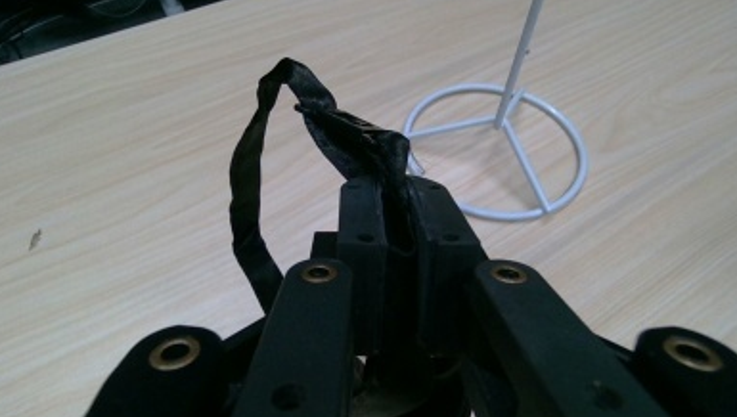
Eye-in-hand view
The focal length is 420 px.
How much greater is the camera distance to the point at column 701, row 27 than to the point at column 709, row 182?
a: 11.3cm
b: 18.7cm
a
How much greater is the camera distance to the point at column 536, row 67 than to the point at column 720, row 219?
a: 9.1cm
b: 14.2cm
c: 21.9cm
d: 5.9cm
a
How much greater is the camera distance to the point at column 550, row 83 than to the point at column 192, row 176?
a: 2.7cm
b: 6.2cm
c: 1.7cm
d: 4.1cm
b
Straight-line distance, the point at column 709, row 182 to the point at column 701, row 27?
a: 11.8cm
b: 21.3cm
b
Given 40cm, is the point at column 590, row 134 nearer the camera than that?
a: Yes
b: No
a
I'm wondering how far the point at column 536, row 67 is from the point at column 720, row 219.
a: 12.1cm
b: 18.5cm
b
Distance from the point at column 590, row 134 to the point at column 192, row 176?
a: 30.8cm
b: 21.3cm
a
